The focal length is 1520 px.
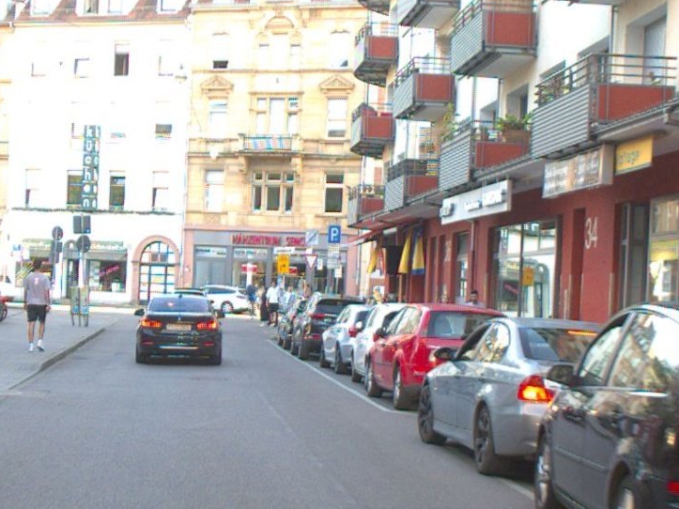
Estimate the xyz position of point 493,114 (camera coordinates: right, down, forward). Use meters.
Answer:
(4.10, -3.59, 41.22)

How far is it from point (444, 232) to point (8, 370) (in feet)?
69.6

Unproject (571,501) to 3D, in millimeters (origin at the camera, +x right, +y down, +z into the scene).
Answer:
(1629, 1667, 10822)

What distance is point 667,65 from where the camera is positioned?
25.2 metres

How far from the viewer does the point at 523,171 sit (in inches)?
1252

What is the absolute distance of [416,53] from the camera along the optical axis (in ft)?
170

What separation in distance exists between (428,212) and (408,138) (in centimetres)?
591

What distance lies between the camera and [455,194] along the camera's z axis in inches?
1490

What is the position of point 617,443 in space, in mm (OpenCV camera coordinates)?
(1618, 1056, 8974)

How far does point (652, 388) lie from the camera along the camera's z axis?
8.72 metres

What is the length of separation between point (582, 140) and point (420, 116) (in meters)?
22.0

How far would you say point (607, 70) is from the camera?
30.6 metres

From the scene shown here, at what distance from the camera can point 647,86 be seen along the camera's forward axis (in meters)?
24.8

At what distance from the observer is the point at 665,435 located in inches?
327

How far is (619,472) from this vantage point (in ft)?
29.1
